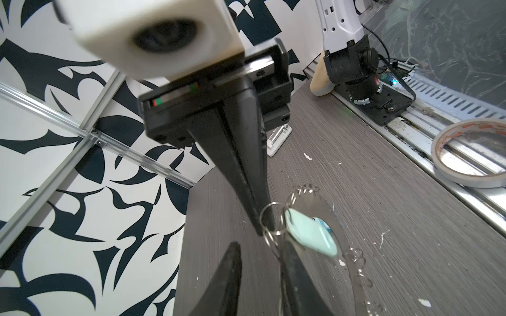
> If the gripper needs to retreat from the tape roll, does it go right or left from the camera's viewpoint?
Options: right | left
left
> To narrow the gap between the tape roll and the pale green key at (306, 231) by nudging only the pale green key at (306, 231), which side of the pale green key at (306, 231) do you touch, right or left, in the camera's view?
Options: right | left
left
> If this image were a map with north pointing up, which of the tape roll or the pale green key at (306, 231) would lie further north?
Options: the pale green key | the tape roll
the tape roll
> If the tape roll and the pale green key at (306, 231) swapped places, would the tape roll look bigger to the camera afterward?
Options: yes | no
yes
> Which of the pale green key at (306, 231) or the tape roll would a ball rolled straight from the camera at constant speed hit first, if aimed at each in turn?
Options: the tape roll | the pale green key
the pale green key
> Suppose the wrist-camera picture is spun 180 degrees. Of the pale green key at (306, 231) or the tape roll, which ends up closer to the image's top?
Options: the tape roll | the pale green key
the pale green key
